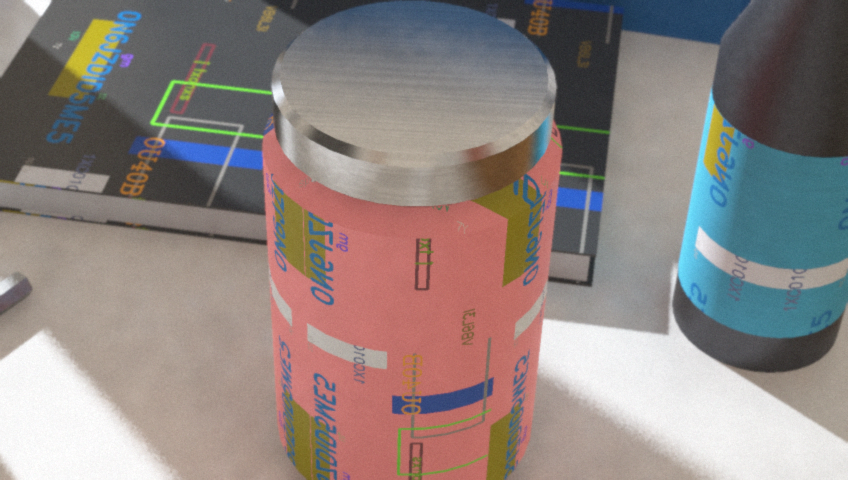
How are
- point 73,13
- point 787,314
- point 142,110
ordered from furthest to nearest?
point 73,13, point 142,110, point 787,314

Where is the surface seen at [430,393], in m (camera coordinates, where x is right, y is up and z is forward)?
(0.002, -0.038, 0.369)

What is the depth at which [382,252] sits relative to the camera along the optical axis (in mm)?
339

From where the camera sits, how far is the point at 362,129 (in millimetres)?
332

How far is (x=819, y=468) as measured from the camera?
1.390ft

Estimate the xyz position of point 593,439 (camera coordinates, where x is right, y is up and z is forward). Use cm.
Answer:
(4.9, -5.7, 43.0)

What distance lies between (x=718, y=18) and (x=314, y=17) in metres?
0.16

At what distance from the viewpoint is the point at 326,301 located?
356mm

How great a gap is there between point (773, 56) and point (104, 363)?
0.21 metres

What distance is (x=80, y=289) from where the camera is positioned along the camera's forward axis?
0.47 m

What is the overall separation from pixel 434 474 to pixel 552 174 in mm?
89

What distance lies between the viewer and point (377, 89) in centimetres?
34.4

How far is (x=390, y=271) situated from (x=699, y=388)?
0.466 ft

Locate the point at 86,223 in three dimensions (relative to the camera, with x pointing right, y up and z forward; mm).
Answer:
(-112, 5, 495)

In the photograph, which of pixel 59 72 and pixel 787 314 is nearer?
pixel 787 314

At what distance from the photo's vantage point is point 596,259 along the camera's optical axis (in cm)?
48.9

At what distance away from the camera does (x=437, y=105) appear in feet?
1.11

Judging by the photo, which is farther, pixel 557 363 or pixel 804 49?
pixel 557 363

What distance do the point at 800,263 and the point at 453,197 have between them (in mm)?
135

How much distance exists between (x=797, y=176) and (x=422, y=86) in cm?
11.8

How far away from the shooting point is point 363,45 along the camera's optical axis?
0.36 metres

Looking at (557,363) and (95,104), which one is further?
(95,104)

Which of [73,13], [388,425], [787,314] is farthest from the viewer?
[73,13]
